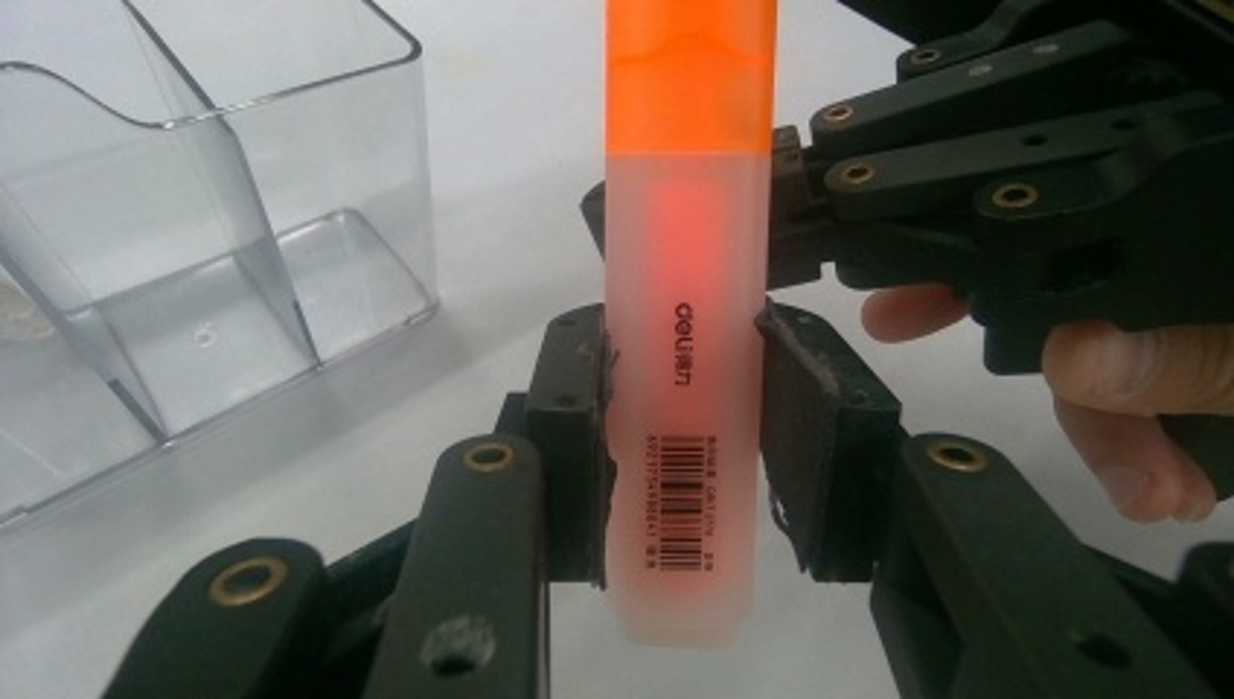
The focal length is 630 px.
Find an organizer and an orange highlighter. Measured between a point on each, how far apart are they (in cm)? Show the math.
Organizer: pixel (216, 211), depth ≈ 12.7 cm
Orange highlighter: pixel (691, 48), depth ≈ 7.7 cm
Difference in the image plane ≈ 9.0 cm
Depth difference = 12.7 − 7.7 = 5.0 cm
Straight-line distance = √(difference in the image plane² + depth difference²) = √(9.0² + 5.0²) = 10.3 cm
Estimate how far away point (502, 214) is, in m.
0.235
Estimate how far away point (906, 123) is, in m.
0.113
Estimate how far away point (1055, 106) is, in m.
0.106
